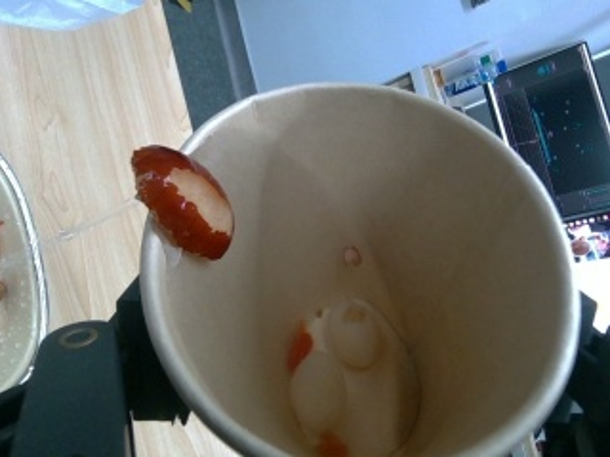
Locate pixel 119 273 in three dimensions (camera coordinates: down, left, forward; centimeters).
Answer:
(4.2, 17.5, 38.5)

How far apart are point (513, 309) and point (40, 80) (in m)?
0.42

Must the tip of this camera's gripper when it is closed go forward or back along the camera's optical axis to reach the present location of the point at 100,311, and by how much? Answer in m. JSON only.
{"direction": "forward", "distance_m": 0.249}

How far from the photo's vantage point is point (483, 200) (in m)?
0.10

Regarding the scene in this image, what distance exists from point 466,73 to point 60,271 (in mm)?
1477

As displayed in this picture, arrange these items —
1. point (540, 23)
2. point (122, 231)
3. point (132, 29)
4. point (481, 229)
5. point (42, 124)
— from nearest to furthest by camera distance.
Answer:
point (481, 229) < point (42, 124) < point (122, 231) < point (132, 29) < point (540, 23)

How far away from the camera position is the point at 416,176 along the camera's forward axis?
11.8cm

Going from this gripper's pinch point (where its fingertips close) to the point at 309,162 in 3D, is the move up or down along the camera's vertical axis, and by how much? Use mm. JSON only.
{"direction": "up", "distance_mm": 28}

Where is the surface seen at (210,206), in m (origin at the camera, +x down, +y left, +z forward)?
(-0.004, 0.019, 0.084)

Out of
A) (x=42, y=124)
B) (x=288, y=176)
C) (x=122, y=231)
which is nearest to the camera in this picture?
(x=288, y=176)

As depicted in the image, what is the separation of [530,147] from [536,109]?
0.481 feet

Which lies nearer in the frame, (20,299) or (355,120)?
(355,120)

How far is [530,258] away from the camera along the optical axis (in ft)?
0.28

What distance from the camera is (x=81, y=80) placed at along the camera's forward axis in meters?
0.40

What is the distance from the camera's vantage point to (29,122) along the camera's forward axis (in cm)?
34.7

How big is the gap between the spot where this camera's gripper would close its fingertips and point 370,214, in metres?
0.03

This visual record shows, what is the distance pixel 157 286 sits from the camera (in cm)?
7.3

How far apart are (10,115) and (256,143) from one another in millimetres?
333

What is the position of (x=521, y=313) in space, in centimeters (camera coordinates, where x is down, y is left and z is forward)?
(1.7, -4.3, 8.3)

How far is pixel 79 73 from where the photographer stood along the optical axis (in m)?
0.40

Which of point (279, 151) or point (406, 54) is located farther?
point (406, 54)

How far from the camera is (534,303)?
81mm

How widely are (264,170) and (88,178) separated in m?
0.33

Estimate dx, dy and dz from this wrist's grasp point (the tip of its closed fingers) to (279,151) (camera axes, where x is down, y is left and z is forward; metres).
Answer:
(-0.030, 0.015, 0.001)

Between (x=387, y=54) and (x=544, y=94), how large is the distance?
667mm

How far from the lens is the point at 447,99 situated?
1518 millimetres

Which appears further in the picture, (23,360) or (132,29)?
(132,29)
